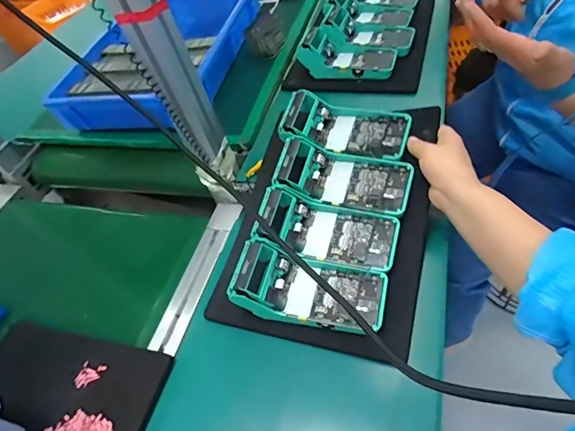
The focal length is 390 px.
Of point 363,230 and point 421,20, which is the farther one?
point 421,20

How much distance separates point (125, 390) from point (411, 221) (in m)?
0.389

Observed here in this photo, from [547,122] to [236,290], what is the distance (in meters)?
0.572

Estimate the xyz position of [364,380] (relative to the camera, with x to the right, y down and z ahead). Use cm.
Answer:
(8.5, 18.0, 42.5)

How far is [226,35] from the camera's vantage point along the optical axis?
2.467 ft

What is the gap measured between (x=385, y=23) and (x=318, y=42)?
0.175m

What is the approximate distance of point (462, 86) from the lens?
107.2 cm

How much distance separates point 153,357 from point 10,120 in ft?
1.936

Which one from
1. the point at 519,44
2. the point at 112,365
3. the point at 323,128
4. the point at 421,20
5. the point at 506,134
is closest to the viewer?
the point at 519,44

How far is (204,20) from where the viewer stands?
3.167 ft

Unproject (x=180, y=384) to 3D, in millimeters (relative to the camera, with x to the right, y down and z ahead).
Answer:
(-120, 192, 456)

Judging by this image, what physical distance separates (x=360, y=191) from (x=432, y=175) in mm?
97

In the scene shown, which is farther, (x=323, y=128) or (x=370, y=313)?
(x=323, y=128)

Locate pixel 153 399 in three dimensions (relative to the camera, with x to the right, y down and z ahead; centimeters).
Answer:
(-14.7, 20.4, 44.6)

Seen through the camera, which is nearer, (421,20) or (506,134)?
(506,134)

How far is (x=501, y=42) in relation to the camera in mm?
426

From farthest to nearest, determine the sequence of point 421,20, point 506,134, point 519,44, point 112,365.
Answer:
point 421,20, point 506,134, point 112,365, point 519,44

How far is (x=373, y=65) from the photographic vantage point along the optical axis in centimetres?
69.4

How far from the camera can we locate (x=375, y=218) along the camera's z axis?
1.625ft

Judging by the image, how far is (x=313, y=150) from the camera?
0.529m

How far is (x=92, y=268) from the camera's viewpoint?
3.090ft

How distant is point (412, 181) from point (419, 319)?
168 mm

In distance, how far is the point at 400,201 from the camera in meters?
0.487
